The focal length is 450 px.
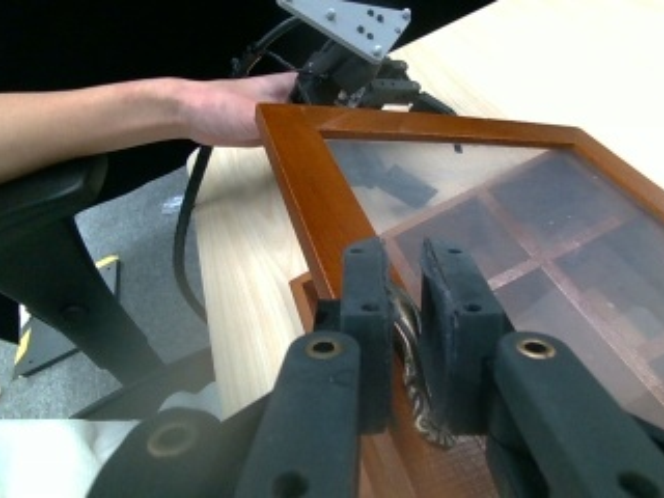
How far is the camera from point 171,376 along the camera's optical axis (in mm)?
521

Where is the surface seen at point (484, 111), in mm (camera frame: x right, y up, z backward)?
(138, 125, -397)

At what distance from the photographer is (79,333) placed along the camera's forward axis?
502 mm

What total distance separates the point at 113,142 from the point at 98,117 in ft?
0.077

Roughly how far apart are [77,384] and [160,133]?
4.123 feet

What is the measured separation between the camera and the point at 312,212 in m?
0.183

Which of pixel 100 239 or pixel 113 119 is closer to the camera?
pixel 113 119

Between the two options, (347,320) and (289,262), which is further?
(289,262)

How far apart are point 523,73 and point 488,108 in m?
0.056

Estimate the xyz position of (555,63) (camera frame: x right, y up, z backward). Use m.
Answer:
(0.208, 0.173, -0.404)

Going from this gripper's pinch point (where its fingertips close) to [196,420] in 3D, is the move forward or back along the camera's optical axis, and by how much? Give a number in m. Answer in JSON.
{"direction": "back", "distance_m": 0.051}

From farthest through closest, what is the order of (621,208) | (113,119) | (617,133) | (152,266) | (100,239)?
(100,239) > (152,266) > (113,119) > (617,133) > (621,208)

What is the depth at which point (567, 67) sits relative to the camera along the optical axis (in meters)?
0.393

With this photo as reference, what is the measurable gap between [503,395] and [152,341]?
1444mm

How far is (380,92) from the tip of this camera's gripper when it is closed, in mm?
271

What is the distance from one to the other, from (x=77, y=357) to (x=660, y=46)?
1594mm

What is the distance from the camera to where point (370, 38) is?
11.57 inches

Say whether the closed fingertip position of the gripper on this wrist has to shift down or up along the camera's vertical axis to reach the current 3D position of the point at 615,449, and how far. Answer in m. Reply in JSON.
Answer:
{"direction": "down", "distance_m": 0.017}

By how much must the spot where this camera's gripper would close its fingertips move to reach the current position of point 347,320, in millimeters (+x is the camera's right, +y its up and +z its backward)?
(-14, -6, 32)

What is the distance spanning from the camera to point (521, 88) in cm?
39.7

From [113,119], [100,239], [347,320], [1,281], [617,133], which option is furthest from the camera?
[100,239]

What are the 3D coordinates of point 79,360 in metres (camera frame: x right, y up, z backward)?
(-0.767, -0.340, -1.429)

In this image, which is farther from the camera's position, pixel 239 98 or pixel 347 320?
pixel 239 98

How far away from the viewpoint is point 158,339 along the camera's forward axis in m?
1.377

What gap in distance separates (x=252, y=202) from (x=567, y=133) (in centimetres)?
27.6

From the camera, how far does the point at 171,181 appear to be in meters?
1.898

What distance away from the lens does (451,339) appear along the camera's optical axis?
78 millimetres
